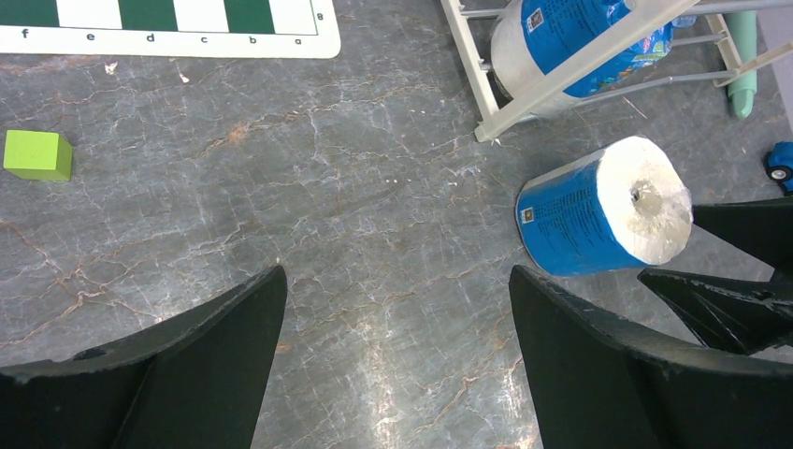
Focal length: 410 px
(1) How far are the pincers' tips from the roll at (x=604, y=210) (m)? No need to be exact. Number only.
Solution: 0.23
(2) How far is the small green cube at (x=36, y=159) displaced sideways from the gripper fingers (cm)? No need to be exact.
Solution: left by 22
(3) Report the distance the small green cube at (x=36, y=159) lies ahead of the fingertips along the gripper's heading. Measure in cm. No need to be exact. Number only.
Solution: 11
